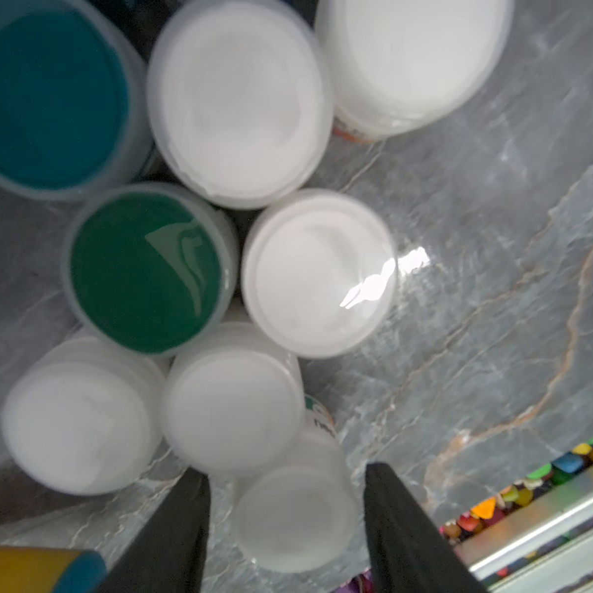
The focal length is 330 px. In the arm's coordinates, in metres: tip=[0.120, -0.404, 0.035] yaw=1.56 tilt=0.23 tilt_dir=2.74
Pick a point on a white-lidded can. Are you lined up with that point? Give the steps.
White-lidded can: at (296, 518)
Where the gripper would land: (283, 480)
Offset right in the image ≈ 0.002 m
Offset up in the image ≈ 0.001 m
Image right, in the arm's axes = (cos(yaw), sin(yaw)) = (cos(1.56), sin(1.56)) = (0.011, 1.000)
Image up, in the arm's axes = (-sin(yaw), cos(yaw)) = (-1.000, 0.011)
Move = offset right · image right + offset up · image up = 0.002 · (0.011, 1.000) + 0.001 · (-1.000, 0.011) = (-0.001, 0.002) m
Goal = tip + move = (0.120, -0.404) + (-0.001, 0.002) = (0.119, -0.402) m
Distance to move = √((-0.001)² + 0.002²) = 0.002 m
Lined up (within 0.02 m)? 0.002 < 0.02, so yes
